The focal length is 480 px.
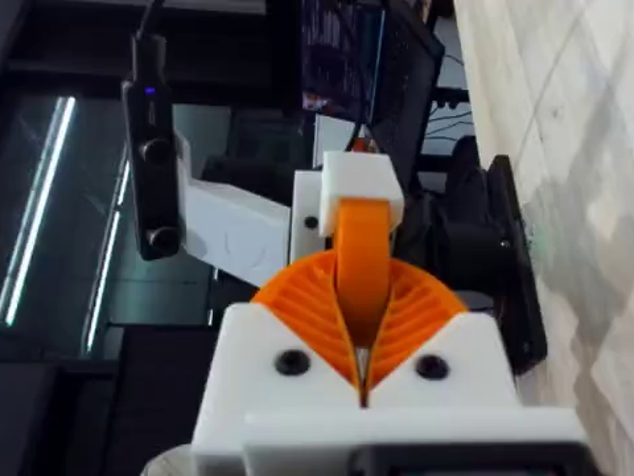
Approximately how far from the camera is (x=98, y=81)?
314.6 centimetres

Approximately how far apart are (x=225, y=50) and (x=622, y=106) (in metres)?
3.108

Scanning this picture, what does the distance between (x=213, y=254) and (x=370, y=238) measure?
209 millimetres

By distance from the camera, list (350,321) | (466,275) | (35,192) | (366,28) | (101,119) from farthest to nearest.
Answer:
(101,119), (35,192), (366,28), (466,275), (350,321)

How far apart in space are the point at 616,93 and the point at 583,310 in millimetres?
141

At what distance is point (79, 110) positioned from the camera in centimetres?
338.5

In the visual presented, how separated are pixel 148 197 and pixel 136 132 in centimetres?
4.4

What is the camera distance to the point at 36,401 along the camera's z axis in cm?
194.2

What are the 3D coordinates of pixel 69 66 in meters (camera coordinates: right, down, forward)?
(-1.543, -1.073, 3.117)

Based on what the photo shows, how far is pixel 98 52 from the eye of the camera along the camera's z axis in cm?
314.8

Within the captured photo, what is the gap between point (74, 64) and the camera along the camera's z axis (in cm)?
311.9

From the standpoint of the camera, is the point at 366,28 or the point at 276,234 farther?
the point at 366,28

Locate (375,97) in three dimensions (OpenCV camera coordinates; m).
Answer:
(0.143, -0.342, 1.159)

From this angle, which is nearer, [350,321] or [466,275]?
[350,321]

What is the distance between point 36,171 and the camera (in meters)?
3.152

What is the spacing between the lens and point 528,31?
0.418 m

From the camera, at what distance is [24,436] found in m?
1.893

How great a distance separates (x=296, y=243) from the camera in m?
0.279

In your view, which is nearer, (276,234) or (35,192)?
(276,234)

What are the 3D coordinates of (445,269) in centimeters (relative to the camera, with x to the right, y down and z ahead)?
(10.9, 2.6, 40.3)

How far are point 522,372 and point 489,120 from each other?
0.878 feet

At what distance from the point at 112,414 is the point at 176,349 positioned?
276 mm

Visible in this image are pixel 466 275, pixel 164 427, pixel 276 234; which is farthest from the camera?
pixel 164 427
